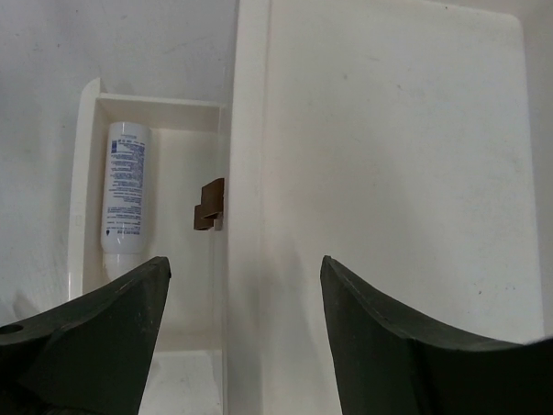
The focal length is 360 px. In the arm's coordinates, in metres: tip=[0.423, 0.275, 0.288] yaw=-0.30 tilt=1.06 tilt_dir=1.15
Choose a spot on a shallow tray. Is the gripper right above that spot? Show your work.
Shallow tray: pixel (378, 137)
Going straight down, the gripper lands at: (238, 266)
Gap right in the picture ≈ 0.077 m
Gap up in the picture ≈ 0.072 m
Picture right, in the arm's axes = (cos(yaw), sin(yaw)) = (cos(-0.30), sin(-0.30)) = (0.955, -0.296)
Picture up, in the arm's axes = (-sin(yaw), cos(yaw)) = (0.296, 0.955)
Move = gap right × picture right + gap up × picture up = 0.077 × (0.955, -0.296) + 0.072 × (0.296, 0.955) = (0.095, 0.046) m
Target = tip + move = (0.423, 0.275) + (0.095, 0.046) = (0.518, 0.321) m
Distance to move = √(0.095² + 0.046²) = 0.106 m
Lined up (within 0.02 m)? 0.106 ≥ 0.02, so no
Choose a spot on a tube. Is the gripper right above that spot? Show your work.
Tube: pixel (126, 197)
Going straight down, the gripper lands at: (238, 266)
Gap right in the picture ≈ -0.081 m
Gap up in the picture ≈ 0.071 m
Picture right, in the arm's axes = (cos(yaw), sin(yaw)) = (cos(-0.30), sin(-0.30)) = (0.955, -0.296)
Picture up, in the arm's axes = (-sin(yaw), cos(yaw)) = (0.296, 0.955)
Move = gap right × picture right + gap up × picture up = -0.081 × (0.955, -0.296) + 0.071 × (0.296, 0.955) = (-0.056, 0.092) m
Target = tip + move = (0.423, 0.275) + (-0.056, 0.092) = (0.367, 0.367) m
Distance to move = √((-0.056)² + 0.092²) = 0.108 m
Lined up (within 0.02 m)? 0.108 ≥ 0.02, so no
